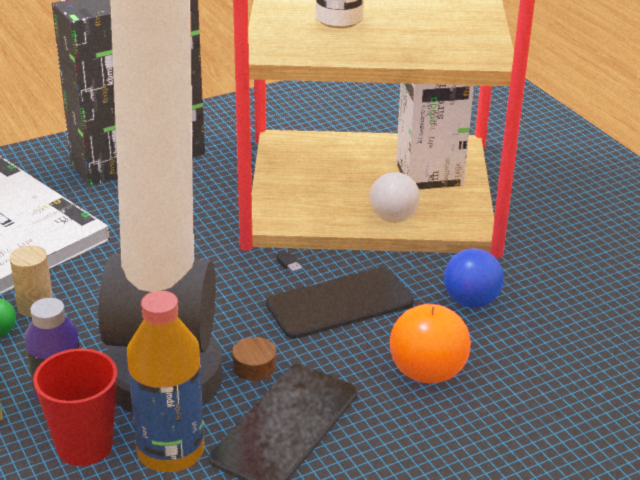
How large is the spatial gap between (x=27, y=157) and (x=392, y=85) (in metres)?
0.52

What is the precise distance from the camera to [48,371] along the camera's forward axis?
3.538 feet

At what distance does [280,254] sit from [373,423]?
0.917 feet

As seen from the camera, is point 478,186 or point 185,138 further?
point 478,186

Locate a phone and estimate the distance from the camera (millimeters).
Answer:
(338, 302), 1279 millimeters

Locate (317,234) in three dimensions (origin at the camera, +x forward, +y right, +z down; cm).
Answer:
(136.7, -0.3, -0.6)

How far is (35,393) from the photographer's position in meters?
1.15

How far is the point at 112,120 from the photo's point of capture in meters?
1.44

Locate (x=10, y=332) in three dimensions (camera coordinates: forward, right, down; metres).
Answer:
(1.242, -0.319, 0.095)

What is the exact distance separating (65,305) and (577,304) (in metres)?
0.55

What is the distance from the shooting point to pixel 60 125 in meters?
3.23

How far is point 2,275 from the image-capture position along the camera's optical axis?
129.0 centimetres

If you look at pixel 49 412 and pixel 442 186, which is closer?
pixel 49 412

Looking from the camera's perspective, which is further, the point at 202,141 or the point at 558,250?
the point at 202,141

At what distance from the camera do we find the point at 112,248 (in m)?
1.37

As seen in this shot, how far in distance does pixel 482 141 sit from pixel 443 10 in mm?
244

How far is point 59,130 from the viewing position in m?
3.21

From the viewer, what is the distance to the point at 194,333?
109.0 centimetres
